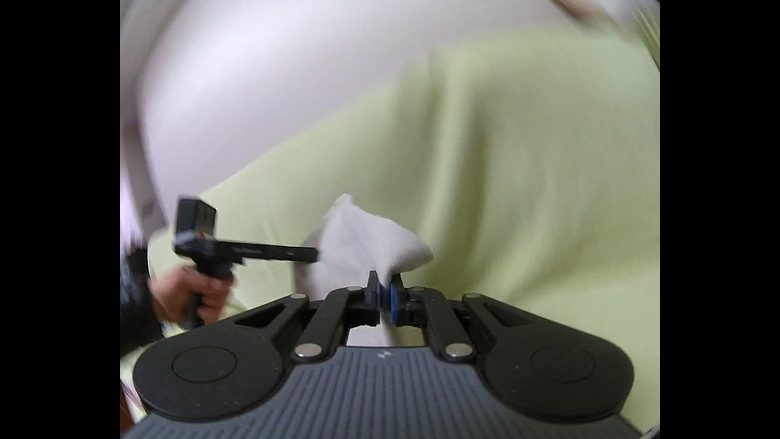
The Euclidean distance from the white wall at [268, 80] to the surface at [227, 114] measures 27.1 centimeters.
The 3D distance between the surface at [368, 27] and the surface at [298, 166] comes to 48.1 centimeters.
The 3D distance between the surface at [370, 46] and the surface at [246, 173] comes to 48.1 centimeters.
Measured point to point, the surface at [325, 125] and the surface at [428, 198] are 22.0 centimeters apart.
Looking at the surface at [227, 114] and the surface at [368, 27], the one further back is the surface at [227, 114].
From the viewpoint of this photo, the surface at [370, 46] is 60.4 centimeters away.
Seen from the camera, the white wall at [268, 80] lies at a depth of 73.4 centimeters.
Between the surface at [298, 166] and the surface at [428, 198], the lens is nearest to the surface at [428, 198].
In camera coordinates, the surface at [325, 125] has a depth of 41.7 centimeters.
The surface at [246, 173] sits 56.1 centimeters from the camera.
